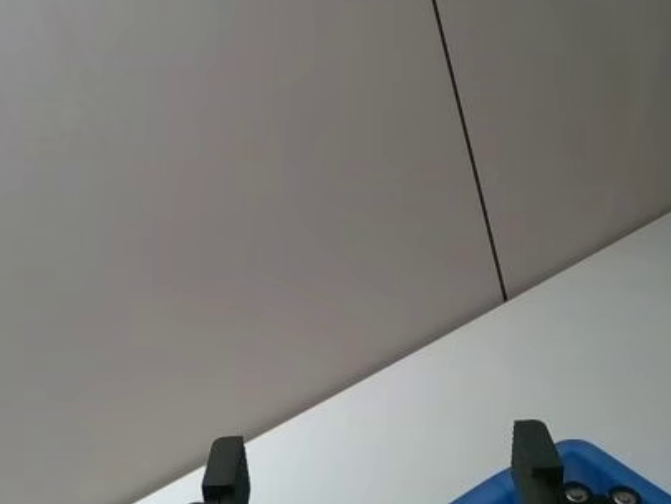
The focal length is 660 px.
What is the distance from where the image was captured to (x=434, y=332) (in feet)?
2.03

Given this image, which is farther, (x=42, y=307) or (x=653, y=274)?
(x=653, y=274)

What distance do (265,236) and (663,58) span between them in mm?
476

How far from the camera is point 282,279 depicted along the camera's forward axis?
0.54 meters

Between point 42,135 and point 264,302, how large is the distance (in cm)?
20.8

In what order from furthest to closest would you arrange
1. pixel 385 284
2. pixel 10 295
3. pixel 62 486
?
pixel 385 284, pixel 62 486, pixel 10 295

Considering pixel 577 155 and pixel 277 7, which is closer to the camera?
pixel 277 7

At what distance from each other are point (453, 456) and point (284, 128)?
277mm

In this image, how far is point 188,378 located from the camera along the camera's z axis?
20.38 inches

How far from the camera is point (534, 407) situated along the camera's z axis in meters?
0.48

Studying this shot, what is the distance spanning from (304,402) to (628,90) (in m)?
0.46

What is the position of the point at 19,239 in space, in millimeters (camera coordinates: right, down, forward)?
(-216, -9, 447)

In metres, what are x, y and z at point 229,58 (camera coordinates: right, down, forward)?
(-0.080, -0.146, 0.491)

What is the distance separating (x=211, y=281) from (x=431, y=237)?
0.21 metres

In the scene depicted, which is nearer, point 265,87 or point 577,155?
point 265,87

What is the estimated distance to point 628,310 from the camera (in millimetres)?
568

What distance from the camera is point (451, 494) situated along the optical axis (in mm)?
425

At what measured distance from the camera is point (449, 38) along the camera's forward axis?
22.48 inches

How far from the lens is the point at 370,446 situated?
494 mm

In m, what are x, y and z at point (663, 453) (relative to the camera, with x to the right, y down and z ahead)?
(0.204, 0.125, 0.405)

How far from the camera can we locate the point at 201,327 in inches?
20.31

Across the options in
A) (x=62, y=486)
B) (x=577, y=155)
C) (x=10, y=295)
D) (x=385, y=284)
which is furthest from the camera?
(x=577, y=155)

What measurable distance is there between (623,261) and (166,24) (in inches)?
19.11
